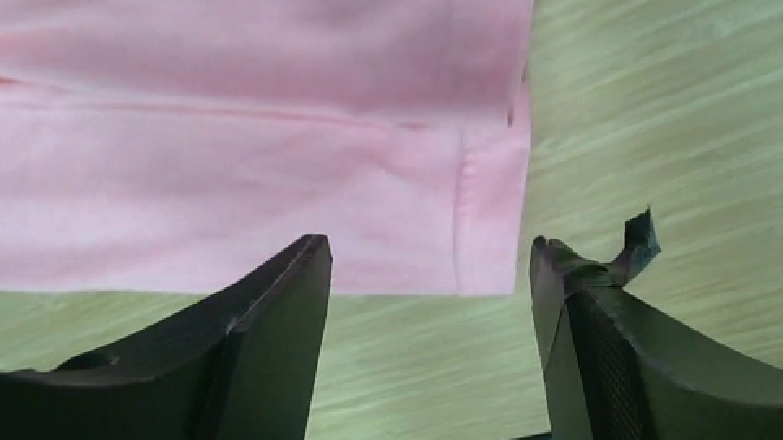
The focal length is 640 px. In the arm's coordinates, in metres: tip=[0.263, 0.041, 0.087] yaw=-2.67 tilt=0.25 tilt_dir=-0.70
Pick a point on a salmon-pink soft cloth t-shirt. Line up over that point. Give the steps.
Salmon-pink soft cloth t-shirt: at (226, 12)
Going straight down, the gripper lands at: (454, 91)
Error right in the image ~ -0.073 m
Error up in the image ~ 0.025 m
Image right, in the arm's axes = (cos(yaw), sin(yaw)) = (cos(-2.67), sin(-2.67)) = (-0.891, -0.454)
Image up, in the arm's axes = (-sin(yaw), cos(yaw)) = (0.454, -0.891)
Move = error right * image right + error up * image up = -0.073 * (-0.891, -0.454) + 0.025 * (0.454, -0.891) = (0.076, 0.011) m
Target = tip + move = (0.263, 0.041) + (0.076, 0.011) = (0.339, 0.052) m
Length of the move = sqrt(0.076**2 + 0.011**2) = 0.077 m
Lined up to begin with (within 0.02 m)? 0.077 >= 0.02, so no
